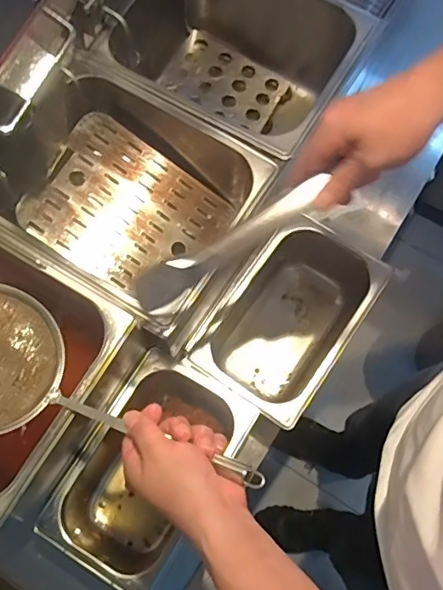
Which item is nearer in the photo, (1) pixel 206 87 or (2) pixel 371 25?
(2) pixel 371 25

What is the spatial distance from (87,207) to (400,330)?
1.173 meters

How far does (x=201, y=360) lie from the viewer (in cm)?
66.6

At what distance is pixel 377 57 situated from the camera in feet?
3.699

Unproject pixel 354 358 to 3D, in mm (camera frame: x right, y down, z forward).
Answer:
(417, 205, 1654)

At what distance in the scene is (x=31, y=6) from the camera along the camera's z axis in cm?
52.6

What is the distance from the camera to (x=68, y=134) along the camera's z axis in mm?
737

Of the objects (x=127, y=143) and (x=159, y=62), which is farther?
(x=159, y=62)

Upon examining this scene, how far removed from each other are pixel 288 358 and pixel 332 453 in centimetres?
73.2

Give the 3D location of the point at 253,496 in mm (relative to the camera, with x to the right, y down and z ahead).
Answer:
(92, 583, 1460)

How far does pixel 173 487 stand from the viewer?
39.5 centimetres

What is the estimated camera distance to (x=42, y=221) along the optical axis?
0.724 meters

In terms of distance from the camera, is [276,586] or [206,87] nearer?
[276,586]

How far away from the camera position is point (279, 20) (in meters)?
0.855

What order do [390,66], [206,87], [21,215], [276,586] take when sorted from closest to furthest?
[276,586], [21,215], [206,87], [390,66]

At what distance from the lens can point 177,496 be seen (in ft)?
1.283

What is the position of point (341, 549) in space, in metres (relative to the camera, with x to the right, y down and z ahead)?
(0.311, 0.666, 1.321)

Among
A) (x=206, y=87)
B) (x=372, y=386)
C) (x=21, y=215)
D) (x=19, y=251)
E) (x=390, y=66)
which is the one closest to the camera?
(x=19, y=251)

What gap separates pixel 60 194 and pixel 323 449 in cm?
101.6

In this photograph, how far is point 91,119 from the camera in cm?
76.3

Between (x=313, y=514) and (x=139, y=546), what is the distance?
83.5 centimetres

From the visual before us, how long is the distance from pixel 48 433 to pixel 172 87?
0.599 metres

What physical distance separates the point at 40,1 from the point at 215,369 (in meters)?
0.442
